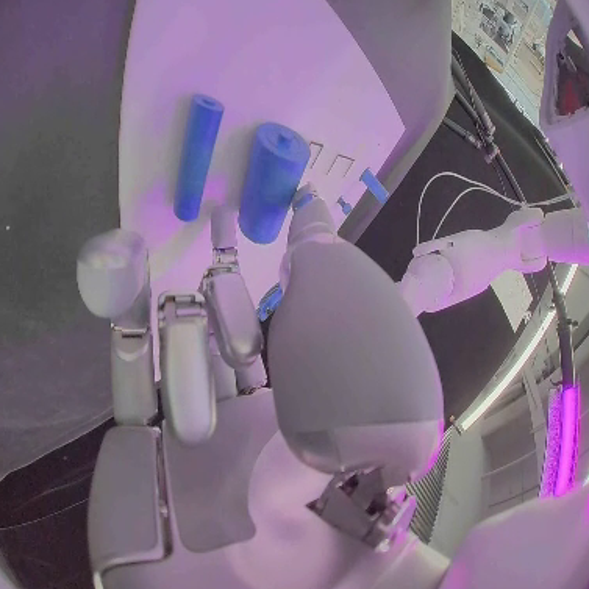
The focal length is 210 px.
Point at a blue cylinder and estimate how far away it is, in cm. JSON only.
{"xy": [207, 113], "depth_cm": 7.2}
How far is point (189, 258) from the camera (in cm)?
15.2
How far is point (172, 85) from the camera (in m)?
0.067
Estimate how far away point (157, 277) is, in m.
0.139
